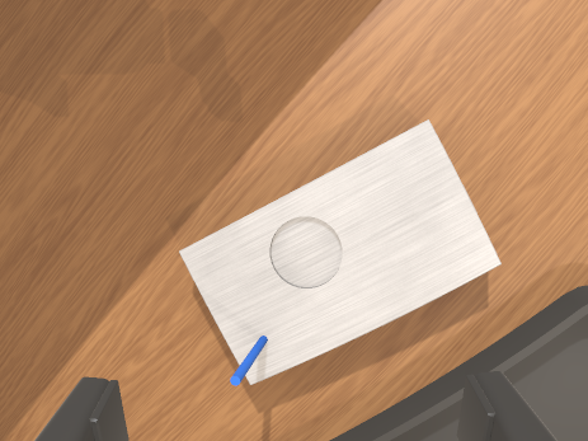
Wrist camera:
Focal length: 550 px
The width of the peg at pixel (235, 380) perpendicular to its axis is 4 millimeters.
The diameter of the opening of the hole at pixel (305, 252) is 35 millimeters.
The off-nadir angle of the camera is 10 degrees.
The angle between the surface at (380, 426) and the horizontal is 90 degrees.
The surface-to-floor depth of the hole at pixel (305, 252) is 3 millimeters.
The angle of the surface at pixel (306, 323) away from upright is 90 degrees.
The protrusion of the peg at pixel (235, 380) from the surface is 56 millimeters.
